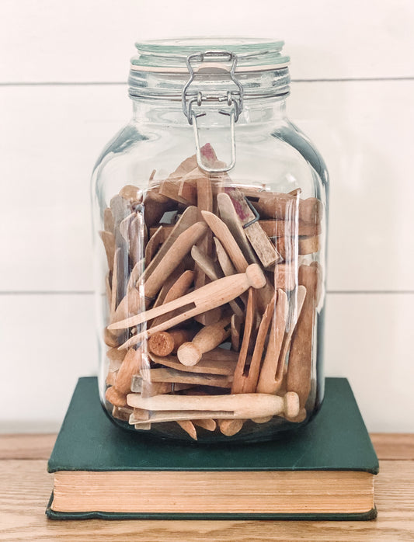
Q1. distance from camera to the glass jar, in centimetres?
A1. 64.8

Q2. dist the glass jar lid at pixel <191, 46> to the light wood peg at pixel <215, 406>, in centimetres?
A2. 22.5

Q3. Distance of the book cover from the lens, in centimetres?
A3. 67.2

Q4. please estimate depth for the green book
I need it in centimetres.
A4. 65.5

